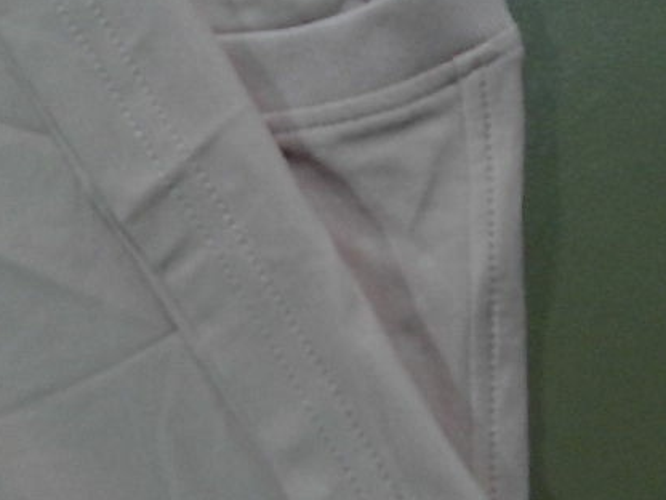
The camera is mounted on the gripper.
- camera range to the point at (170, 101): 14.4 centimetres.
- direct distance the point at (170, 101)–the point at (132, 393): 5.7 centimetres.
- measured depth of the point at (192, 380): 14.8 centimetres.
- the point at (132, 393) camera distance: 14.9 centimetres.
